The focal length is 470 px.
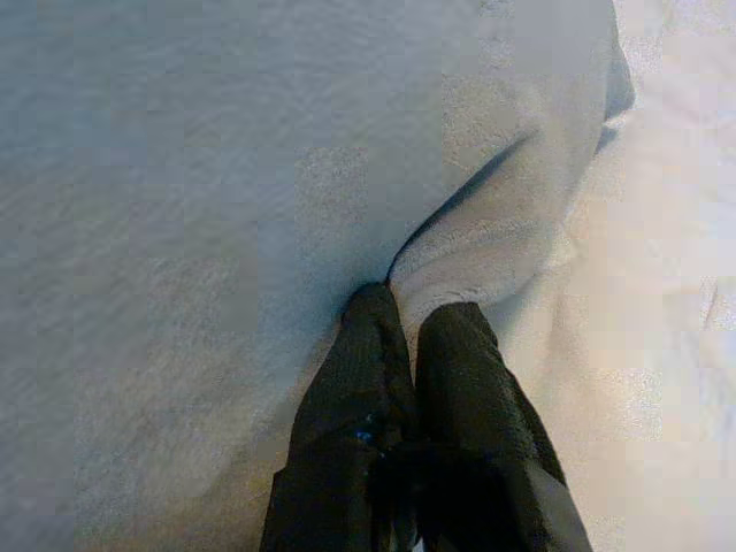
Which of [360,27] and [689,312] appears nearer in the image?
[360,27]

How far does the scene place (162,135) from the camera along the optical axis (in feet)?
0.199

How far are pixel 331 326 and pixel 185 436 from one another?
1.28 inches

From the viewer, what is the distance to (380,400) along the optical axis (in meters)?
0.064

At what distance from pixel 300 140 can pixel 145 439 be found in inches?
2.00

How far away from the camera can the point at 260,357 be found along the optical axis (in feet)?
0.263

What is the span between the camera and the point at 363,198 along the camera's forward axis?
8.4 centimetres

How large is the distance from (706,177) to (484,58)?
0.229 meters

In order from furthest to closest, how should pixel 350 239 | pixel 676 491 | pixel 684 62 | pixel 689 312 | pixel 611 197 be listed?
pixel 684 62 > pixel 611 197 > pixel 689 312 > pixel 676 491 > pixel 350 239

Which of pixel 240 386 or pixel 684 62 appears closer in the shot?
pixel 240 386

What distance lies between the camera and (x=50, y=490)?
62 millimetres

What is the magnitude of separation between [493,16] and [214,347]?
8.3 centimetres

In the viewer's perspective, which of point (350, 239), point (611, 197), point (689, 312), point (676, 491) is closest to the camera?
point (350, 239)

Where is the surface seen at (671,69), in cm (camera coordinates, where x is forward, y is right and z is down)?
(32.1, 21.4, -13.9)

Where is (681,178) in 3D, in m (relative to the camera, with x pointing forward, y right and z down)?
(0.255, 0.176, -0.050)

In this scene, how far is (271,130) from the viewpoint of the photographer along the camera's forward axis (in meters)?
0.068

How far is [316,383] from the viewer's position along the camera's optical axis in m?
0.070

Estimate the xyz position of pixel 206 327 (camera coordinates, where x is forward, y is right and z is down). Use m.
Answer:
(0.071, -0.025, 0.009)

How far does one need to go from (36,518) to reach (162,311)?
3.1 cm

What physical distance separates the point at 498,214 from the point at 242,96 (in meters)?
0.066

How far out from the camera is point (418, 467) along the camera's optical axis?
0.062 m

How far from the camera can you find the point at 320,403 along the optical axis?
6.7 cm
